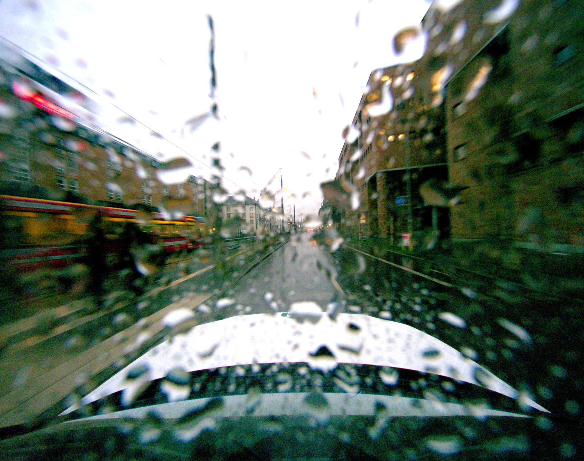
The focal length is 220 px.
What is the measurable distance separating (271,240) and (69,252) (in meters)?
12.0

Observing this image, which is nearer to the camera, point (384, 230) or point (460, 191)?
point (460, 191)

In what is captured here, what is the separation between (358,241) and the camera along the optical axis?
26.2 m

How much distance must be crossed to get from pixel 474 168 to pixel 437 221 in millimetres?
9659

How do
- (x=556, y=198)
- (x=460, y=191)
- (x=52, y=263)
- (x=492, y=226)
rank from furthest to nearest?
(x=460, y=191) → (x=492, y=226) → (x=556, y=198) → (x=52, y=263)

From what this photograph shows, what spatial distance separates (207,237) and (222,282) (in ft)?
50.8

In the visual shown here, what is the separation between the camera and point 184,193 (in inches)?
2482

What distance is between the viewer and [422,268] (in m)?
29.1

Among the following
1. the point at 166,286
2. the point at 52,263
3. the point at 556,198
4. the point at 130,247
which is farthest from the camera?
the point at 556,198

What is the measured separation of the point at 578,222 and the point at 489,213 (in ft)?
17.8

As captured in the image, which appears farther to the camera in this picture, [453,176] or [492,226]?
[453,176]

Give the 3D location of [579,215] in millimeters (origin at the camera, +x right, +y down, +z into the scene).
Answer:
(12831, -638, 9904)

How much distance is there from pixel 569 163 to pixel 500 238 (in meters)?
6.09

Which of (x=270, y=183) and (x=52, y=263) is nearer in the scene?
(x=52, y=263)

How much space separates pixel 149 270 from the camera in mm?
4933

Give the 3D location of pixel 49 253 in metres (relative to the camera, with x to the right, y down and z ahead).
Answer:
(-9.31, 0.91, 8.24)

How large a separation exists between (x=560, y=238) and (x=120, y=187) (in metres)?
56.2

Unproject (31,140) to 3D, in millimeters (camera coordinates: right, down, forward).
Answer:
(-3074, -1017, 2536)

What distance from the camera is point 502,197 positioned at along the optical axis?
48.6 ft

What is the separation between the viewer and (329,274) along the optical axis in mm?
7715

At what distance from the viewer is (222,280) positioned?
6.87 m

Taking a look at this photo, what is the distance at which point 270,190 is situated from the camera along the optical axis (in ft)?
64.7

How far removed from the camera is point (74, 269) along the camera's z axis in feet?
30.2
